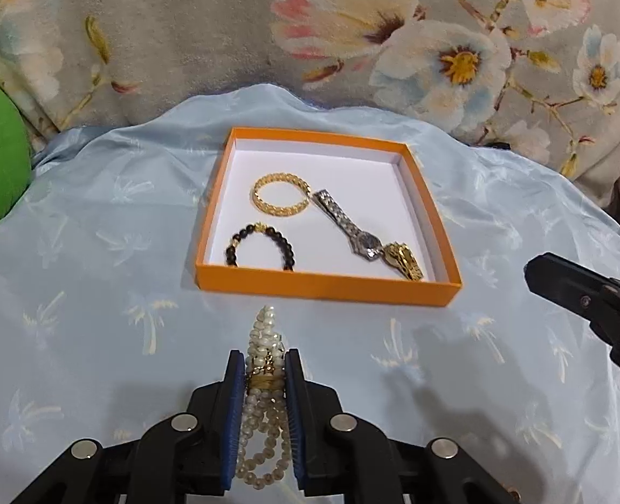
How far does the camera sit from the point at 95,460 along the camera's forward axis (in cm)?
5.1

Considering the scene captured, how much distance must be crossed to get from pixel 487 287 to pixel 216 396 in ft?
0.936

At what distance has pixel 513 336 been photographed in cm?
24.8

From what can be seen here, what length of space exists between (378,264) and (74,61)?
44.1 centimetres

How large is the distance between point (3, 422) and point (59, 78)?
414mm

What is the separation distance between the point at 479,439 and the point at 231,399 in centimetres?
18.4

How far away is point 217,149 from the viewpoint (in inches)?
14.36

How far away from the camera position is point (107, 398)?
0.158 m

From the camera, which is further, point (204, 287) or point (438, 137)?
point (438, 137)

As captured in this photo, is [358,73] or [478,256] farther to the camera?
[358,73]

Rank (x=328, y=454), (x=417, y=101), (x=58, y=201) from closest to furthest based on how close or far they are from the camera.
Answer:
(x=328, y=454)
(x=58, y=201)
(x=417, y=101)

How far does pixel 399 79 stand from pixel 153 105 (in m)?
0.333

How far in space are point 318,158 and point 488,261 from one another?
223 millimetres

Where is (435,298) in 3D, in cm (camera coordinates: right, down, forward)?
(10.3, 3.6, 25.4)

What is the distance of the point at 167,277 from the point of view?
0.239m

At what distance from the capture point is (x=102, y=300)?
0.209m

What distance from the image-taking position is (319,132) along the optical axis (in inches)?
14.35

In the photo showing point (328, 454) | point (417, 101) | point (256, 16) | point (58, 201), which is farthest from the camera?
point (417, 101)

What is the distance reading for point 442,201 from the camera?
0.370 meters

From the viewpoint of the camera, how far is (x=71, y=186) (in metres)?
0.292

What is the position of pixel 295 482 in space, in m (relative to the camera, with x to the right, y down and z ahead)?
(-0.004, 0.122, 0.145)

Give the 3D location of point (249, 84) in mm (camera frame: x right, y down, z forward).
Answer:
(-73, -220, 390)

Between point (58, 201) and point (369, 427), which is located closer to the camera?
point (369, 427)
